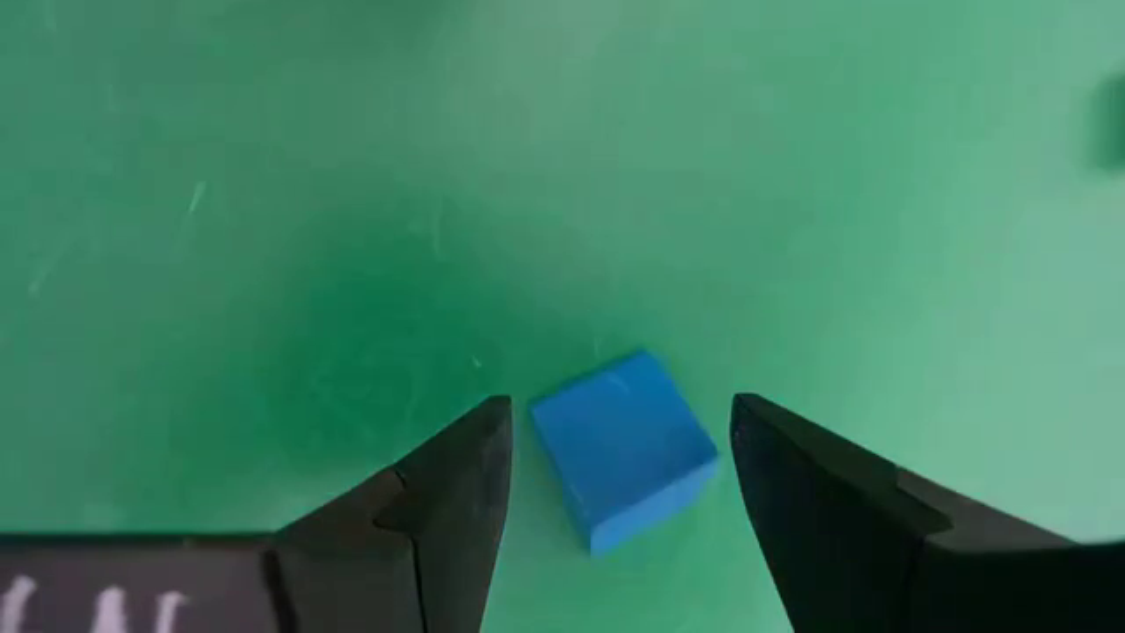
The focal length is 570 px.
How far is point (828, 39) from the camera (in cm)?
13.5
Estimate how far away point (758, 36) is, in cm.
13.0
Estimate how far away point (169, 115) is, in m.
0.098
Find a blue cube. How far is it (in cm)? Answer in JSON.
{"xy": [626, 447], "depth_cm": 11.9}
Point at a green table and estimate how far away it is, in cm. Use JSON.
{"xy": [352, 210], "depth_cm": 10.9}
